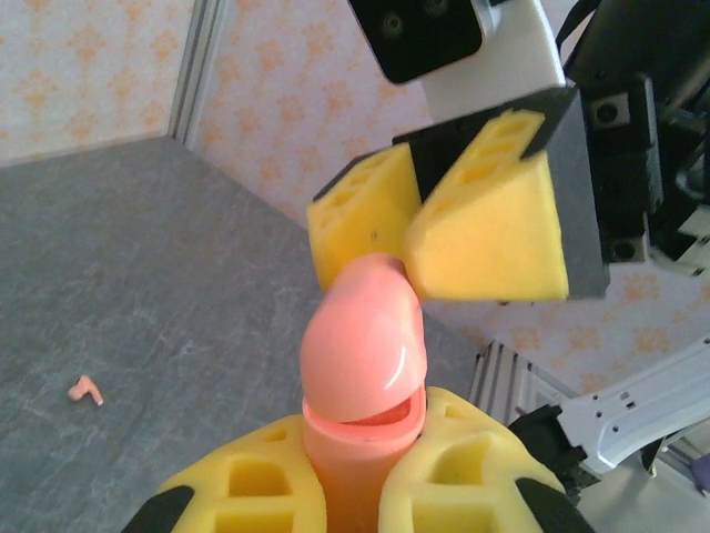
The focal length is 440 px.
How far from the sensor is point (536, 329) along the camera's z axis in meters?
0.754

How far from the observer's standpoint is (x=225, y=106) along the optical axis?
81.8 cm

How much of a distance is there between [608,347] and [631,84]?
703 millimetres

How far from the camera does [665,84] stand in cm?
18.1

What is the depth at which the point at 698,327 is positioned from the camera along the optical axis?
652 mm

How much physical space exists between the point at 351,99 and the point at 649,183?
64.7cm

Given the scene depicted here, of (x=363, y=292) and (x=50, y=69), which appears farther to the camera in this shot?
(x=50, y=69)

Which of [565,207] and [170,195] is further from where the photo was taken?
[170,195]

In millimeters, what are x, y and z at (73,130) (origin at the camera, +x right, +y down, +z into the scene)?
(-426, -211, 667)

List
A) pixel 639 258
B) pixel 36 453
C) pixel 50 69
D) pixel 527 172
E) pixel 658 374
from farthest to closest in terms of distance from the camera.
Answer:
pixel 50 69 → pixel 658 374 → pixel 36 453 → pixel 639 258 → pixel 527 172

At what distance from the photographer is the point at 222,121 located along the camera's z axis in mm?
835

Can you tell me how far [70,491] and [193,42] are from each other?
70.7 cm

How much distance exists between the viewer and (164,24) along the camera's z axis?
0.701 m

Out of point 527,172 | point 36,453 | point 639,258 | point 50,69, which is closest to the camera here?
point 527,172

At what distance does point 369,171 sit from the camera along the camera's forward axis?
0.482 ft

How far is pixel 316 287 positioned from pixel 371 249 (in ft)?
1.838

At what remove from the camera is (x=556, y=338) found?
2.448 feet

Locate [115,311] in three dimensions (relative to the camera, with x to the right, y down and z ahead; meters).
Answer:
(-0.266, 0.050, 0.494)

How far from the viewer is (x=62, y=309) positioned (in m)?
0.467

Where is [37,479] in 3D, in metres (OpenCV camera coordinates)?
(-0.252, 0.170, 0.348)

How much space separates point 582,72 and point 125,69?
2.341 ft

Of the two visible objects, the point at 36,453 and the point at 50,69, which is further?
the point at 50,69
